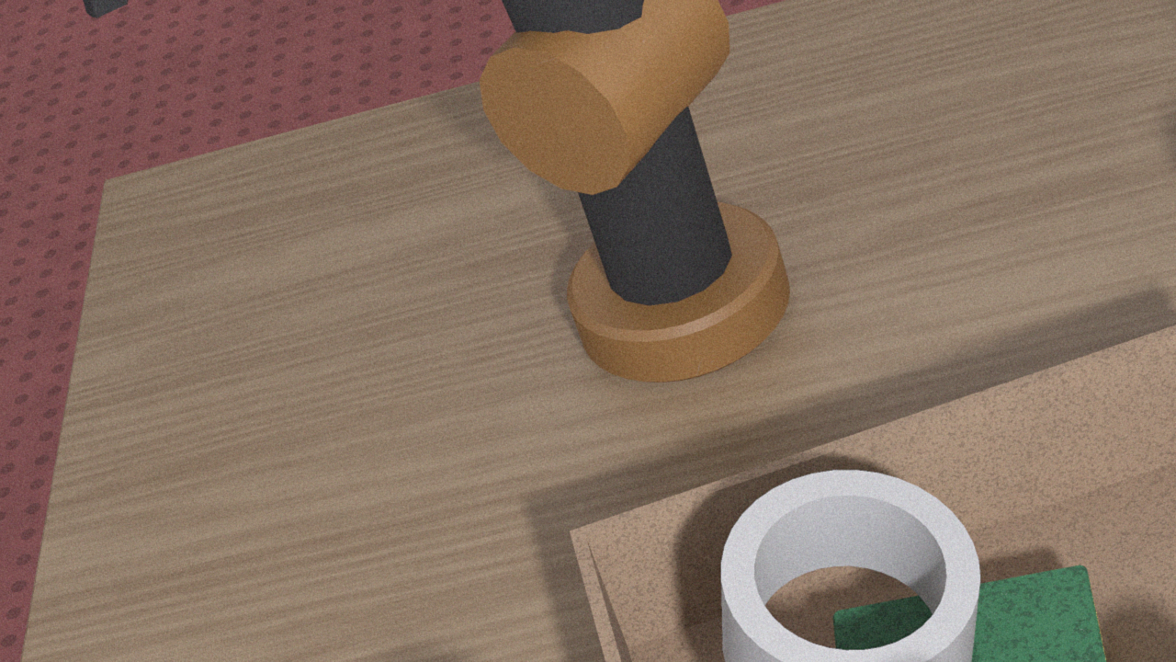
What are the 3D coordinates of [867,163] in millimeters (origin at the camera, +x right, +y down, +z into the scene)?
(153, -92, 1406)

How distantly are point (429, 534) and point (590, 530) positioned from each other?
16.7 cm

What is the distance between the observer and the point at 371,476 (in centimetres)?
131.4

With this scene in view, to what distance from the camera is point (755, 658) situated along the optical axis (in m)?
1.006

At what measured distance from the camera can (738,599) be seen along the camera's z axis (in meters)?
1.012

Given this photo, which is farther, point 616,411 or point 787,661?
point 616,411

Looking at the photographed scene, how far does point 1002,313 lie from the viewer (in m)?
1.278

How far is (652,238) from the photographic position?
4.180 feet

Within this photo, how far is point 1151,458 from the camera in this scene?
1.155 m

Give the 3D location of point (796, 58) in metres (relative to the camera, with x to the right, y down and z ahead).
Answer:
(0.122, -0.159, 1.505)

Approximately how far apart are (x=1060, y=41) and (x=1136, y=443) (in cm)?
36.5

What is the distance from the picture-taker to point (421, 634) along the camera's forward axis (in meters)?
1.214

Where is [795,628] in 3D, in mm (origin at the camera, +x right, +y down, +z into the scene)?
(92, 132, 1144)

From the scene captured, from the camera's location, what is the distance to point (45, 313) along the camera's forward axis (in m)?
3.019

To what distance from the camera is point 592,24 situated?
1202 mm

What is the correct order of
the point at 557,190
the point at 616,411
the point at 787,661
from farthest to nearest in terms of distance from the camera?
the point at 557,190
the point at 616,411
the point at 787,661

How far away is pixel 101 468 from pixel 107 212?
9.82 inches

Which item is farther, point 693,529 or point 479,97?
point 479,97

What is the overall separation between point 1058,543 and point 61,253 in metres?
2.155

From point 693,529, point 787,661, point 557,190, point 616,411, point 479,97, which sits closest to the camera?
point 787,661

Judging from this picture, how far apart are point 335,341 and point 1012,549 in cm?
43.3

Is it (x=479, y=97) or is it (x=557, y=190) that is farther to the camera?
(x=479, y=97)

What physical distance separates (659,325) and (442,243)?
21.2 centimetres
